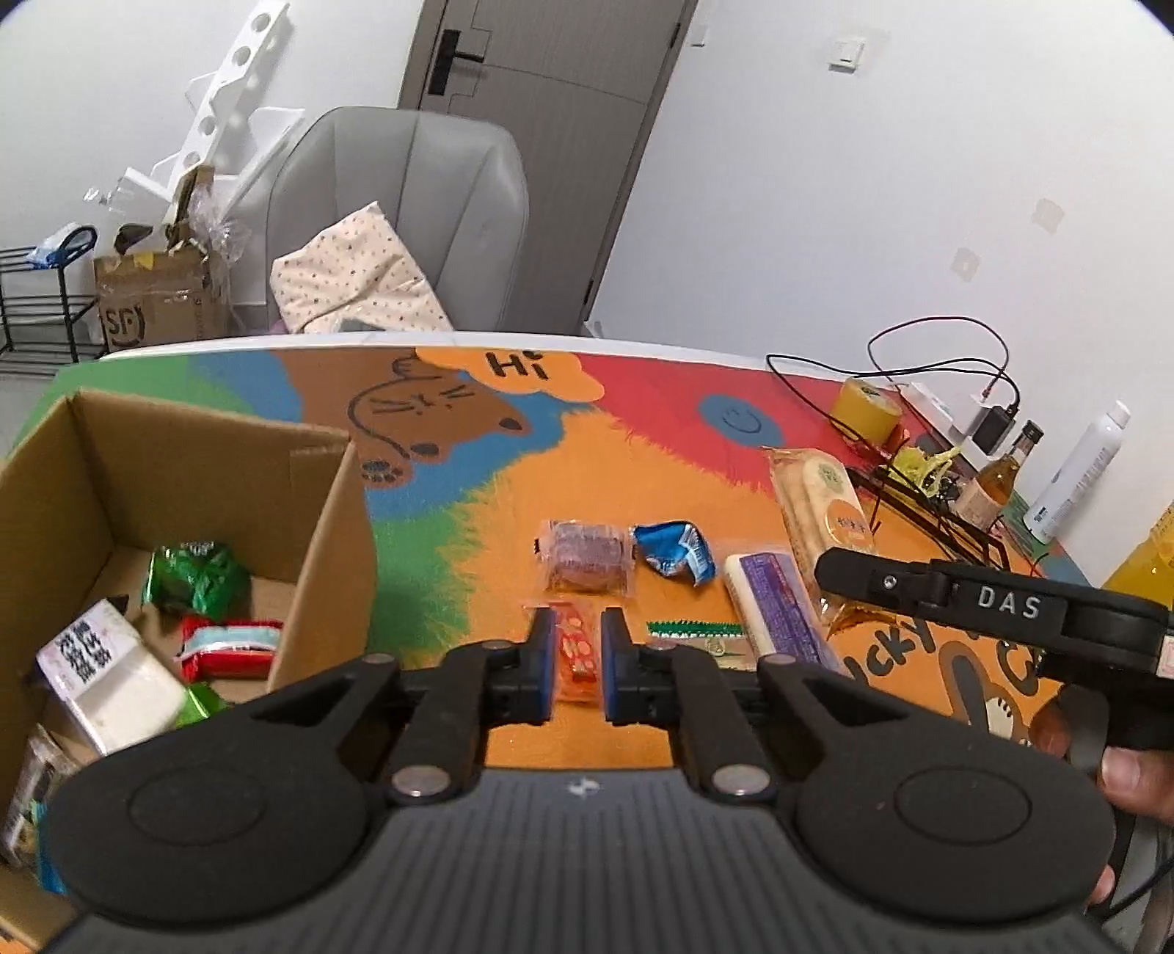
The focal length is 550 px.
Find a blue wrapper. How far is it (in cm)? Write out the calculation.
Location: (676, 551)
Edge pixels: (669, 522), (677, 578)
Apparent size = sqrt((677 - 669)^2 + (578 - 522)^2) = 57 px
Physical size: about 3.4 cm
Depth = focal length * physical size / apparent size = 550 * 3.4 / 57 = 32.8 cm
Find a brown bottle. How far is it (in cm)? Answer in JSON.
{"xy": [1002, 478], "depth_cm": 46.9}
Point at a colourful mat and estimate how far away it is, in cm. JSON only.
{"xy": [470, 456], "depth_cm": 37.1}
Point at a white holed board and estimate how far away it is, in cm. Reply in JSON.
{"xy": [221, 111], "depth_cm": 102.9}
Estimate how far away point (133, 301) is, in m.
1.14
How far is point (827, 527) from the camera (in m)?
0.22
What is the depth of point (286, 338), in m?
0.42
